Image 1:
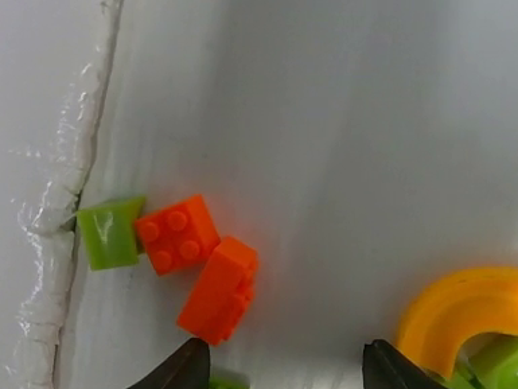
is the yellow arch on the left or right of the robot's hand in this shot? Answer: Right.
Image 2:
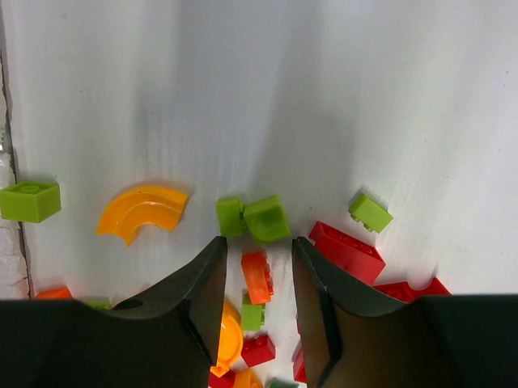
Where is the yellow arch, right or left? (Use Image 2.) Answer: Left.
